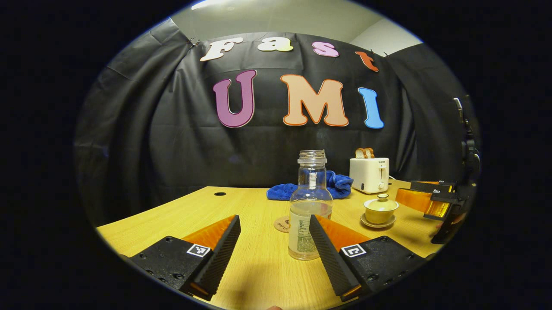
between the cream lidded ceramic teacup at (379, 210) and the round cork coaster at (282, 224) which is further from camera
round cork coaster
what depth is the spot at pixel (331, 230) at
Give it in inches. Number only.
4.0
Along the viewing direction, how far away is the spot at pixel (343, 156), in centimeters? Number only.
63.6
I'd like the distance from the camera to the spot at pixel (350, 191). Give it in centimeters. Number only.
43.4
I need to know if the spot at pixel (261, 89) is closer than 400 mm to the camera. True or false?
False
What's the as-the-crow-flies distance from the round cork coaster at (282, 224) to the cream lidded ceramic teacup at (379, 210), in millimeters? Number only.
226
